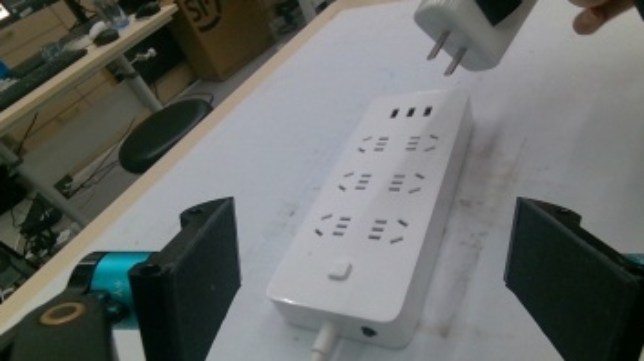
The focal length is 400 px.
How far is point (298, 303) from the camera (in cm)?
22.2
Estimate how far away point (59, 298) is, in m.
0.068
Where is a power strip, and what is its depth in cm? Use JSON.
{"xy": [353, 278], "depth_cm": 22.2}
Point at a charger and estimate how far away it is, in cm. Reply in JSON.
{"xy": [473, 26], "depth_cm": 18.6}
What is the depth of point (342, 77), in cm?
47.4
